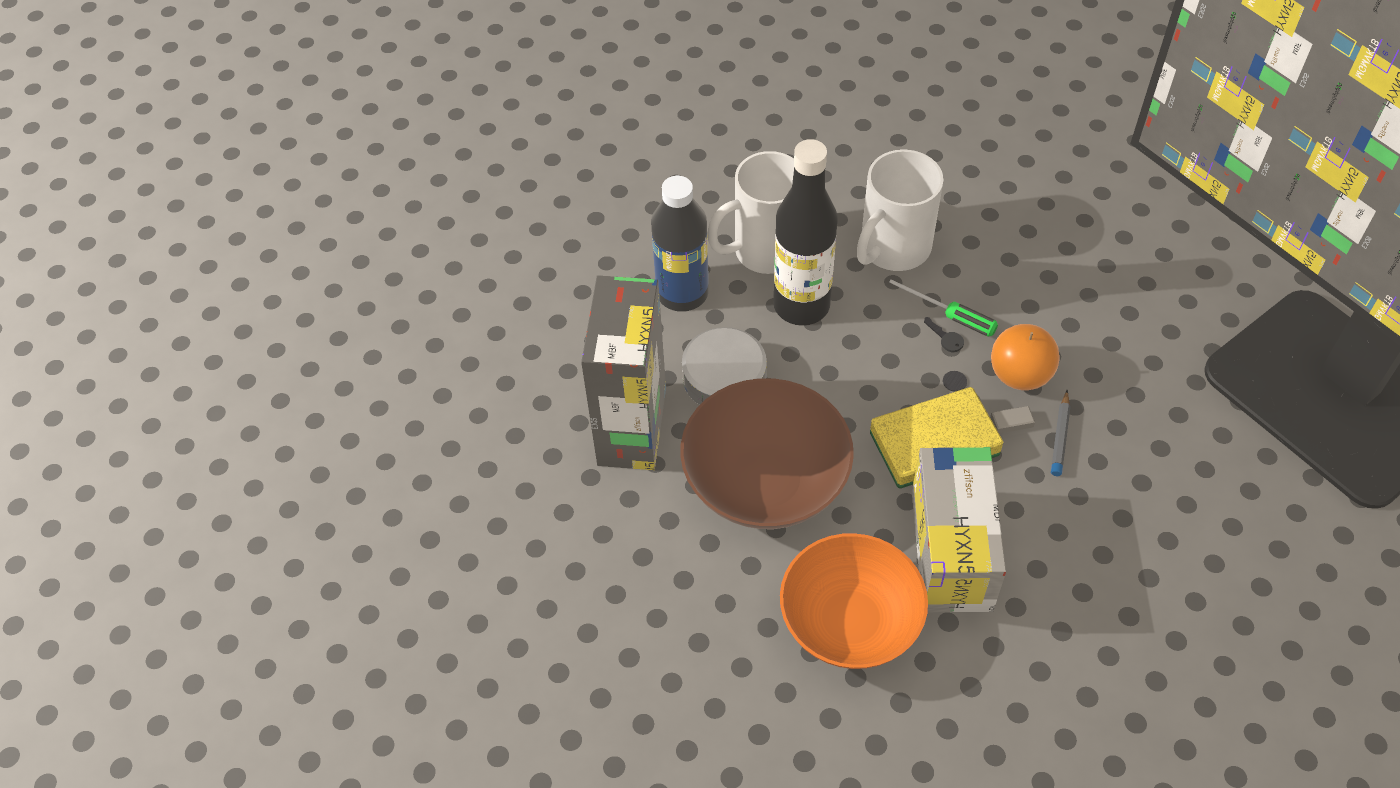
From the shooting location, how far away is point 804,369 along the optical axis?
4.978 ft

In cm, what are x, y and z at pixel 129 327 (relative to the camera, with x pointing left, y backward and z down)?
(60.1, -156.6, -7.0)

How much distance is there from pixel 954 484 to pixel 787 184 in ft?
1.30

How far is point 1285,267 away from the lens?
157.6 centimetres

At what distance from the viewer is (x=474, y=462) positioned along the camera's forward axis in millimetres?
1464

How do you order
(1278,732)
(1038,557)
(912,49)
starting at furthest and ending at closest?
(912,49)
(1038,557)
(1278,732)

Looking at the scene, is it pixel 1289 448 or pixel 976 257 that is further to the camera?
pixel 976 257

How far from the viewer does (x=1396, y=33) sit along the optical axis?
1.19 metres

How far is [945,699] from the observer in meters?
1.32

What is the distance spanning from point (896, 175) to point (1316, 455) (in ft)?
1.65

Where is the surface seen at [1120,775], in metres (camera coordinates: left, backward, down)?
(-0.361, -1.276, 0.328)

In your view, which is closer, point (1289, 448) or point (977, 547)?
point (977, 547)

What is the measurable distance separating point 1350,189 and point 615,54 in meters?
0.85

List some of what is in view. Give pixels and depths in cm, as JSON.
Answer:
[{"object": "box", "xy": [958, 529], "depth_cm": 131.9}, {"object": "bowl", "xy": [853, 601], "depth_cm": 136.8}]

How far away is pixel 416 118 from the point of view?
1.72 meters

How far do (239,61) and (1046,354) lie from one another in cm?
101.7

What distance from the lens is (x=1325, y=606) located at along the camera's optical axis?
53.51 inches

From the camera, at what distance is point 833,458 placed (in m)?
1.43
